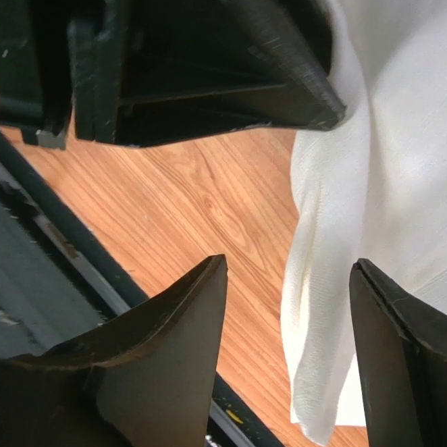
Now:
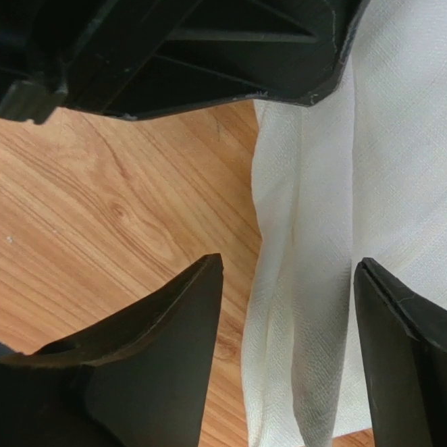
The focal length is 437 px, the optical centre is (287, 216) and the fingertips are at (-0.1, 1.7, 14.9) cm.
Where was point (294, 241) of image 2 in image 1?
[313, 241]
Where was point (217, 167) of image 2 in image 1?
[275, 175]
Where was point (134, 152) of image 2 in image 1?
[219, 161]
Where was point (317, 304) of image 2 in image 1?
[330, 297]
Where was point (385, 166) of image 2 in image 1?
[408, 177]
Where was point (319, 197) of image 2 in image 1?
[335, 204]
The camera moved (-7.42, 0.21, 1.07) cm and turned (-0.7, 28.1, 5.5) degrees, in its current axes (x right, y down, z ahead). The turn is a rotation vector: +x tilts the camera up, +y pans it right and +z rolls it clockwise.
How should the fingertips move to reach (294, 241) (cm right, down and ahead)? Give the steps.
Match in image 1: (313, 241)
Lens distortion: small
Without the rotation = (313, 241) rotated by (0.7, -28.1, -5.5) degrees = (89, 246)
Shift in x = 89 - 294 = -205 px
Pixels from centre = 89 - 287 = -198 px
Depth = (focal length * move right - pixels from centre * move ahead) / shift = (437 * (-7.42) - (-198) * 1.07) / (-205) = (-3242.54 - (-211.86)) / (-205) = -3030.68 / (-205) = 14.8 cm
Right of the camera = (x - centre x) * depth / focal length = (294 - 287) * 14.8 / 437 = 0.2 cm
Down from the camera = (y - centre y) * depth / focal length = (241 - 216) * 14.8 / 437 = 0.8 cm
Offset = (right, down, depth) - fingertips = (0.2, 0.8, 14.8) - (-0.1, 1.7, 14.9) = (0.3, -0.9, -0.1) cm
If I closed now, would that point be between the fingertips? maybe
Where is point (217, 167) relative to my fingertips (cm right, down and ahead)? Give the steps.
Match in image 1: (275, 175)
Lens distortion: small
Without the rotation = (275, 175) rotated by (0.7, -28.1, -5.5) degrees = (33, 176)
Shift in x = 33 - 217 = -184 px
Pixels from centre = 33 - 287 = -254 px
Depth = (focal length * move right - pixels from centre * move ahead) / shift = (437 * (-7.42) - (-254) * 1.07) / (-184) = (-3242.54 - (-271.78)) / (-184) = -2970.76 / (-184) = 16.1 cm
Right of the camera = (x - centre x) * depth / focal length = (217 - 287) * 16.1 / 437 = -2.6 cm
Down from the camera = (y - centre y) * depth / focal length = (167 - 216) * 16.1 / 437 = -1.8 cm
Offset = (right, down, depth) - fingertips = (-2.6, -1.8, 16.1) - (-0.1, 1.7, 14.9) = (-2.5, -3.5, 1.2) cm
If I closed now, would that point be between the fingertips? no
